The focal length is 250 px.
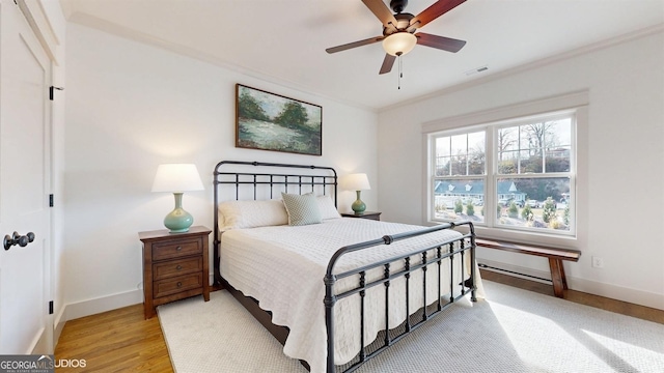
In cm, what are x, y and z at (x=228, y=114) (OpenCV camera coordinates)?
(-126, -88, 309)

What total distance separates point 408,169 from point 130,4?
398cm

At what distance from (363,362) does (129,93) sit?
305 centimetres

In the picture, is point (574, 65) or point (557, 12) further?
point (574, 65)

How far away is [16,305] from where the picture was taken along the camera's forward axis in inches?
47.1

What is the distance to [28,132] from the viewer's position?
139 centimetres

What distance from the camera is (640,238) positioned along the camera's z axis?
2451 millimetres

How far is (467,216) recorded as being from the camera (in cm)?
382

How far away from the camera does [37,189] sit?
1521 millimetres

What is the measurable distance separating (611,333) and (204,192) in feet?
12.8

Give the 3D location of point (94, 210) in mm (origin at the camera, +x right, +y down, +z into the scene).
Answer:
(-2163, 222, 2303)

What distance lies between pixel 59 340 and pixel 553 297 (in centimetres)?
431

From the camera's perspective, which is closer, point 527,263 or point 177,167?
point 177,167

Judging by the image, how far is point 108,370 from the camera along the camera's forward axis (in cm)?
157

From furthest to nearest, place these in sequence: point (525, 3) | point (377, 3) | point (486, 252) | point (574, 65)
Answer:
1. point (486, 252)
2. point (574, 65)
3. point (525, 3)
4. point (377, 3)

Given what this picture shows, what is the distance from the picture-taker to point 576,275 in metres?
2.78

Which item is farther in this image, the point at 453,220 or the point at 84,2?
the point at 453,220

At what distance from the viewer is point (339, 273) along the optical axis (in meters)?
1.38

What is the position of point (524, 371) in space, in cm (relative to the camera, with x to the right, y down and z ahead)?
(117, 112, 153)

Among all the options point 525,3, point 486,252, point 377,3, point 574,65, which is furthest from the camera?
point 486,252

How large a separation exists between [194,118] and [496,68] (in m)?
3.69

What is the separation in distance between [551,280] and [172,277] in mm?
4002

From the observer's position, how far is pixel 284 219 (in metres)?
3.03
